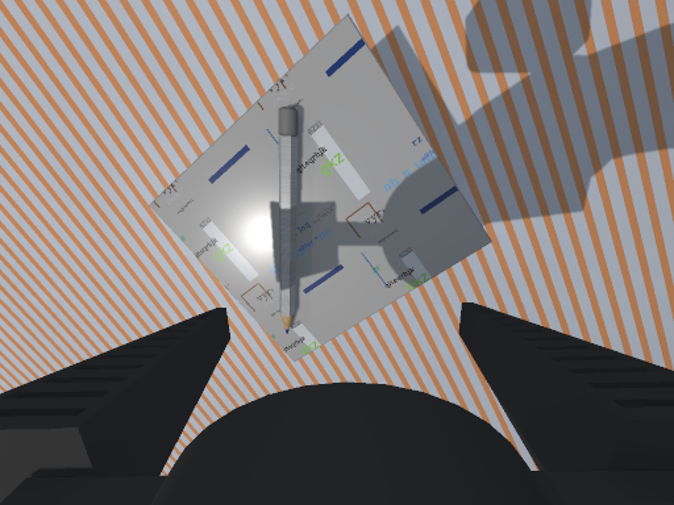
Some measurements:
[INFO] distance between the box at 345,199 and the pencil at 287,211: 28 mm.
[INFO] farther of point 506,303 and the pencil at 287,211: Point 506,303.
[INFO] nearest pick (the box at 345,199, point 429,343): The box at 345,199.
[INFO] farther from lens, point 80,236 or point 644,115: Point 80,236.
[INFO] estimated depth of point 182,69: 184 mm.
